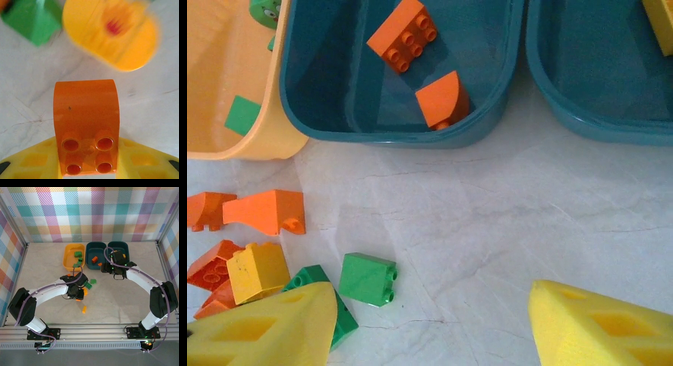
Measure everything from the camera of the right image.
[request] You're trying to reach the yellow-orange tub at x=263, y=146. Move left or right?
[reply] left
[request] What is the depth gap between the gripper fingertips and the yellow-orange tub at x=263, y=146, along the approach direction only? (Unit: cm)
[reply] approx. 16cm
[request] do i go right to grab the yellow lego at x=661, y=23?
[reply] yes
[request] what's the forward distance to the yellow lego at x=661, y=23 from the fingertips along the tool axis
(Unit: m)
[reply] approx. 0.13m
